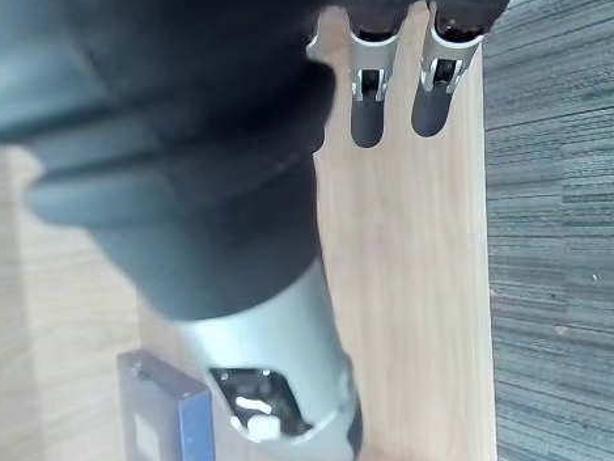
(1) Is the surface at (x=262, y=30) set back farther from the camera than the surface at (x=542, y=410)? Answer yes or no.
Solution: no
(2) How far does the surface at (x=532, y=347) lie from the point of view of this shot? Round it. Answer in a sentence.
Solution: I'd estimate 25 inches.
(3) is the camera less than 13 inches away from the surface at (x=508, y=43)
Answer yes or no.
Solution: no
(4) The surface at (x=538, y=259) — depth? Round it. Tell me briefly.
Solution: 24 inches from the camera.
(5) Work out how far the surface at (x=111, y=279) is from the camera's viewpoint. Round it. Tell me briefly.
Solution: Close to 24 inches.
